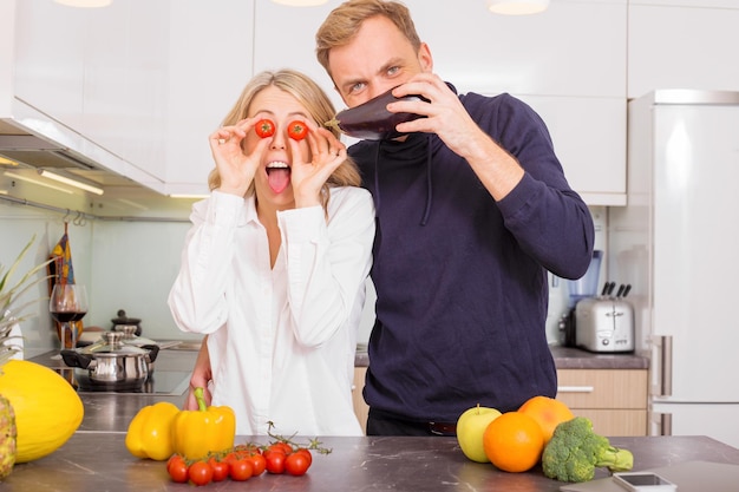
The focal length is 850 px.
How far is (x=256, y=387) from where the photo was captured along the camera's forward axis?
5.59ft

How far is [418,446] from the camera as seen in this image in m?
1.43

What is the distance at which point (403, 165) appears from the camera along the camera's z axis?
1866mm

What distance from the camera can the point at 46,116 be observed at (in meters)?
1.80

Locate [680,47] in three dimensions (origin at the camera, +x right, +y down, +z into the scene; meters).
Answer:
(1.36, -0.87, 3.70)

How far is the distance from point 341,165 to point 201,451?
2.62 ft

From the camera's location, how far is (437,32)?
3656 mm

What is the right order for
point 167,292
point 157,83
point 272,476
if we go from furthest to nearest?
point 167,292
point 157,83
point 272,476

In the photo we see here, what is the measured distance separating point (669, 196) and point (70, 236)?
2.46 m

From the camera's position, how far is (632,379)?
134 inches

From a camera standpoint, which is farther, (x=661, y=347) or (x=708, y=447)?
(x=661, y=347)

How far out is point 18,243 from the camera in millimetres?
2852

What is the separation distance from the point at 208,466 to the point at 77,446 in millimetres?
370

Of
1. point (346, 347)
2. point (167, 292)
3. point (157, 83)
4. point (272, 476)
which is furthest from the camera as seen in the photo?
point (167, 292)

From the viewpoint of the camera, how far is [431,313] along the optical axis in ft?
5.65

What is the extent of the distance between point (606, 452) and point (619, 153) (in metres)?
2.70

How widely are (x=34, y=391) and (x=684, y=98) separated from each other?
9.55 ft

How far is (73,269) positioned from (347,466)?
256cm

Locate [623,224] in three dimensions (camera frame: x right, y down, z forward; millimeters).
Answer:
(1141, -95, 3797)

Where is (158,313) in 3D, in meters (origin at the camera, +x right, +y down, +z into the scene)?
(-0.98, 0.31, 3.94)

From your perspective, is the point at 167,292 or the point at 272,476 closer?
the point at 272,476

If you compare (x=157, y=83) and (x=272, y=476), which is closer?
(x=272, y=476)

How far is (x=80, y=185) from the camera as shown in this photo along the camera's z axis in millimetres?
3145
